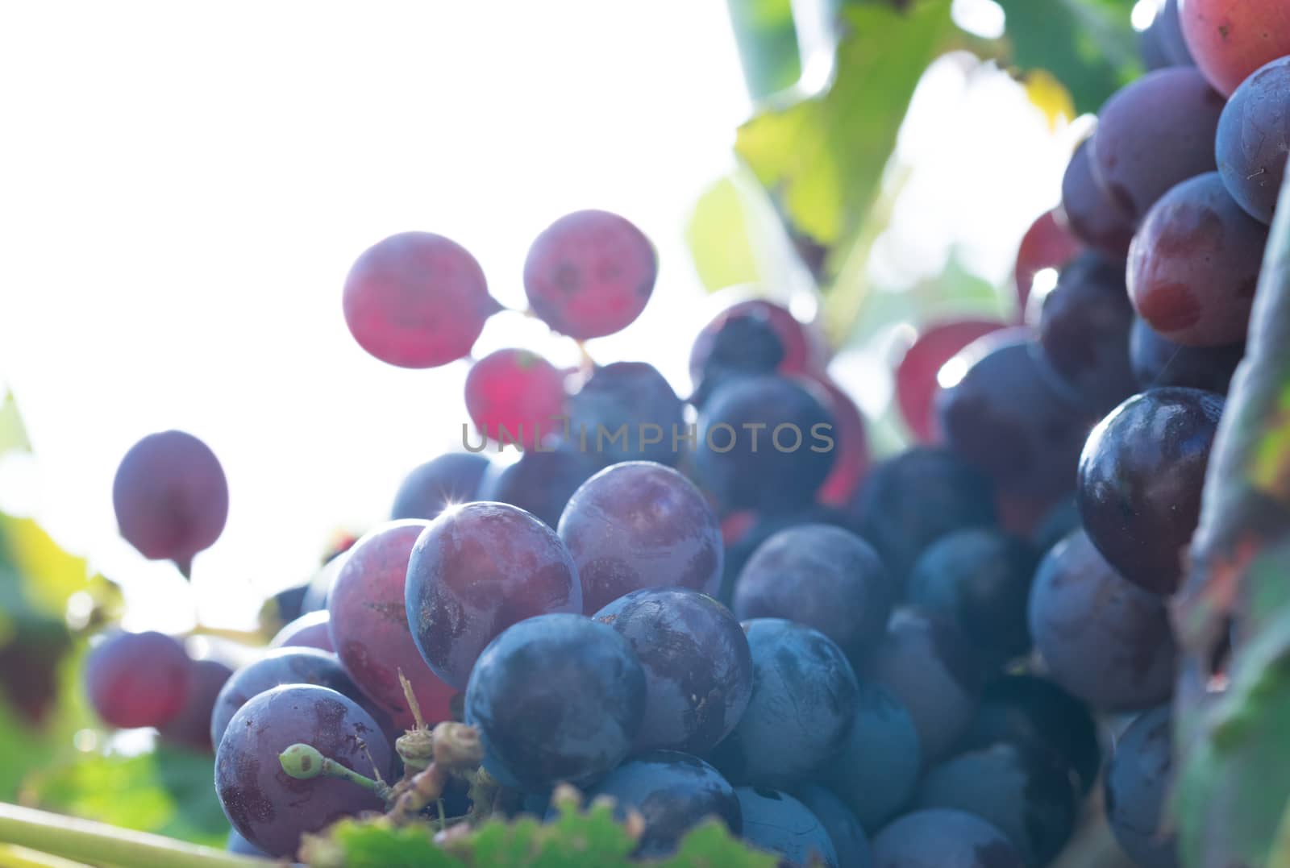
More than 30 cm between the camera and the dark blue grape near (556, 700)? Yes or no?
Answer:
No
From where the camera is, is the surface at (1271, 589) the more distant one compared to the red grape near (384, 625)? Yes or no?
Answer:
No
The surface at (1187, 263) nearer to the lens than the surface at (1079, 364)? Yes or no?
Answer:
Yes
Not the pixel distance, the real one: how far is the dark blue grape near (556, 700) from the red grape near (384, 625)? (Unit: centimetres)
Answer:
3.3
